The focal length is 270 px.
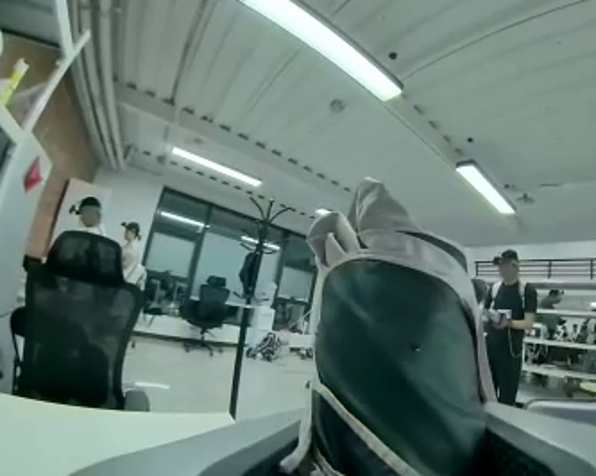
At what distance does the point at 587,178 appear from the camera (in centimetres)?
183.6

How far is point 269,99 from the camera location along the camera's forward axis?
2.718 metres

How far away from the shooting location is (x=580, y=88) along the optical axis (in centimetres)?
116.5

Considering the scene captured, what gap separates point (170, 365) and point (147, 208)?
2432 millimetres

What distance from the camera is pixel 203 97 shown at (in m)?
2.921

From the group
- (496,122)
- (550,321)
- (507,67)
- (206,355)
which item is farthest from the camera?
(206,355)

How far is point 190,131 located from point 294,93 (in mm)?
1409

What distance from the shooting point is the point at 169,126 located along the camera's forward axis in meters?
3.593

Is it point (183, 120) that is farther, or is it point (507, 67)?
point (183, 120)

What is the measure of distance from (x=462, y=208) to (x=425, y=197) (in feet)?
2.082

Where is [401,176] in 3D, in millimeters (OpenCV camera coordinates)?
(1318, -847, 3364)

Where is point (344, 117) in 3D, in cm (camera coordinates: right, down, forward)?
(41.3, -122.5, 264.3)

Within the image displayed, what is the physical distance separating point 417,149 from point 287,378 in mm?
3299

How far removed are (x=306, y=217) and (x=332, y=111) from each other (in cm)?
254.7

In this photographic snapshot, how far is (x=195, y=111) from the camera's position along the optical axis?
321.3 cm

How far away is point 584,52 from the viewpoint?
0.951 metres

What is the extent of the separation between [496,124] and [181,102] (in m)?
3.304

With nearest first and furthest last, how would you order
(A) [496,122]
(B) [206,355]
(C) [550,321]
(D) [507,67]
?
(D) [507,67], (A) [496,122], (C) [550,321], (B) [206,355]

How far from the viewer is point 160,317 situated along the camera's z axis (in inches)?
173.05

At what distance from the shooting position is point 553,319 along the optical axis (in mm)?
2428

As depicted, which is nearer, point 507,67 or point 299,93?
point 507,67

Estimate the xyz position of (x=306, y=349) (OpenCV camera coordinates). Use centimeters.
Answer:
(9.6, 217.4, 510.0)
